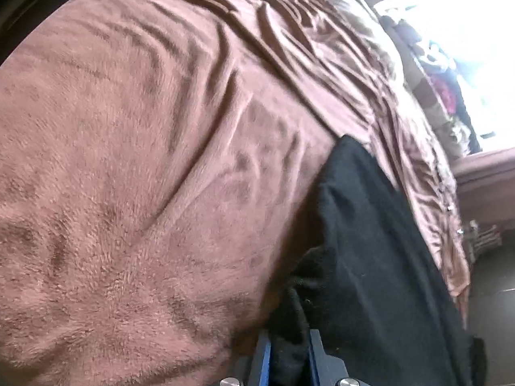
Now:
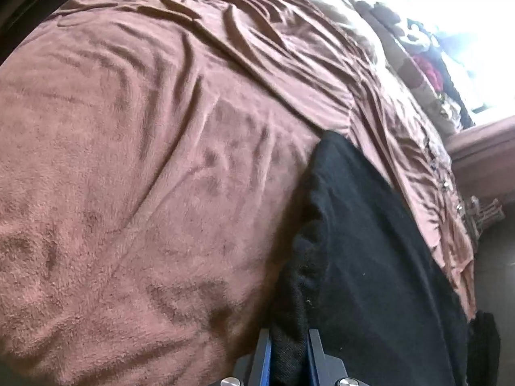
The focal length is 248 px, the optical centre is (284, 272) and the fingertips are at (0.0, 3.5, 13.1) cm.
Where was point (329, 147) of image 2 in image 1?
[345, 150]
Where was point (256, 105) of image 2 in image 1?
[288, 110]
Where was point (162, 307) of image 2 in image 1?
[183, 322]
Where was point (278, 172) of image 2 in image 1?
[305, 183]
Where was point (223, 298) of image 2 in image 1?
[248, 315]
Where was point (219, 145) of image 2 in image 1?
[251, 148]
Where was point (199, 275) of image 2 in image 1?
[225, 290]
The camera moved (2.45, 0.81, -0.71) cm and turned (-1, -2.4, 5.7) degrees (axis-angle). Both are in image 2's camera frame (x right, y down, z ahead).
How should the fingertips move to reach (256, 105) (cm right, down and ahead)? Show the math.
In image 1: (288, 110)
Lens distortion: too large to triangulate
Depth ≈ 20.8 cm
Right of the camera ≈ -2.9 cm
Down from the camera ≈ -16.8 cm
From the fingertips = (right, down, depth) - fingertips = (-2.9, -16.8, 20.8) - (0.0, 3.5, 13.1) = (-2.9, -20.3, 7.7) cm
If I closed now, would that point be between the fingertips? no
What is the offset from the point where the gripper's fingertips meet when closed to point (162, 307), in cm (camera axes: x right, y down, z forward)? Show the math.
In image 1: (183, 322)
Lens distortion: too large to triangulate
Depth ≈ 12.1 cm
Right of the camera ≈ -6.6 cm
Down from the camera ≈ 1.9 cm
From the fingertips = (right, down, depth) - fingertips = (-6.6, 1.9, 12.1) - (0.0, 3.5, 13.1) = (-6.6, -1.6, -1.0) cm
If I closed now, would that point be between the fingertips? no
